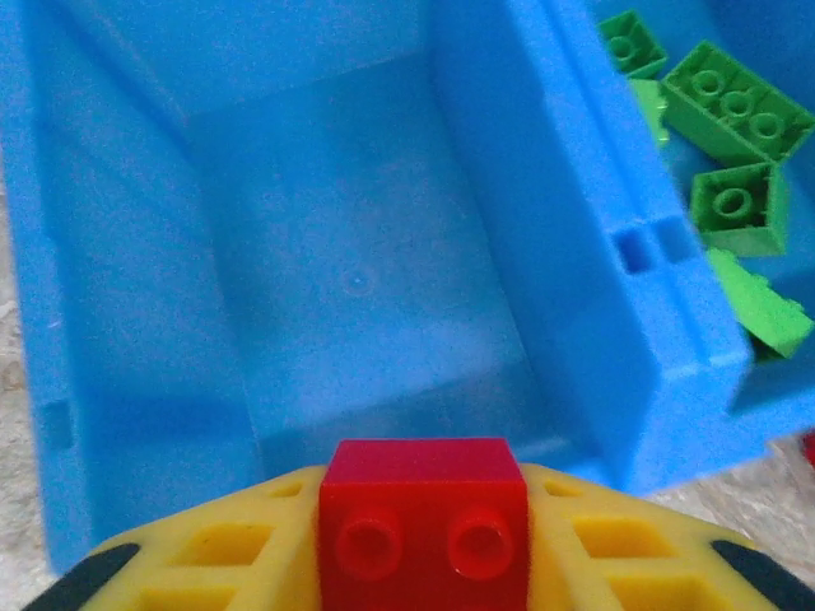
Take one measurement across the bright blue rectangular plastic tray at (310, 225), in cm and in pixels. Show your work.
Physical size ~ 16.8 cm
Edge pixels: (19, 285), (717, 285)
Size in the image = 717 - 19 = 698 px
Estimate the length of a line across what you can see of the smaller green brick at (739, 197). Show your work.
Physical size ~ 3.9 cm
Edge pixels: (739, 167), (739, 255)
Size in the image = 255 - 167 = 88 px
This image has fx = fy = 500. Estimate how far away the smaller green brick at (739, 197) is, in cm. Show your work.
Depth = focal length * physical size / size in the image = 500 * 3.9 / 88 = 22.2 cm
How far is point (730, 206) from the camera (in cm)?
22.1
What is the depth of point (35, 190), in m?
0.127
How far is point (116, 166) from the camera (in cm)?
16.9
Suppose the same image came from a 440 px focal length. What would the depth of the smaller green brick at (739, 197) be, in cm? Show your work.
Depth = focal length * physical size / size in the image = 440 * 3.9 / 88 = 19.5 cm
